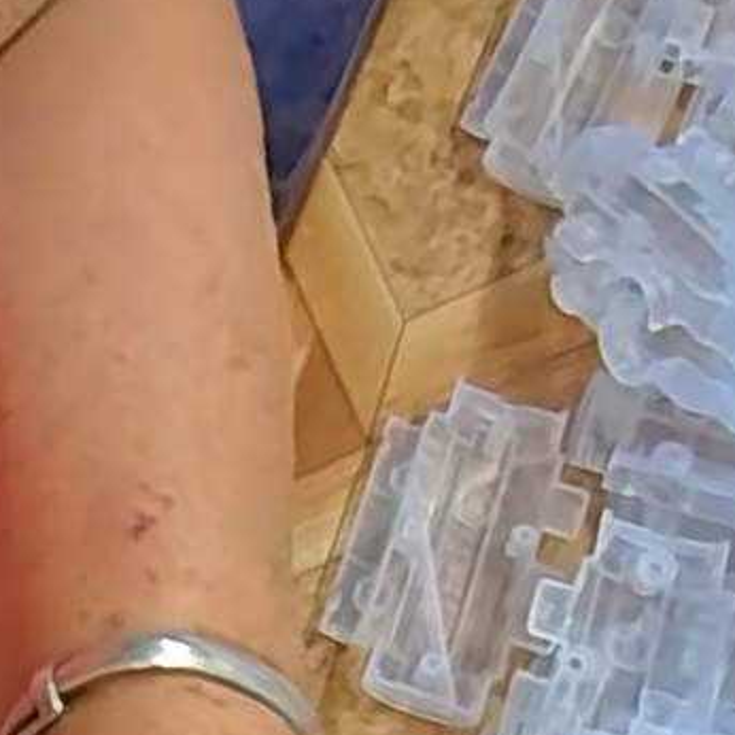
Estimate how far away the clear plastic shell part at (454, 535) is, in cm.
30.2
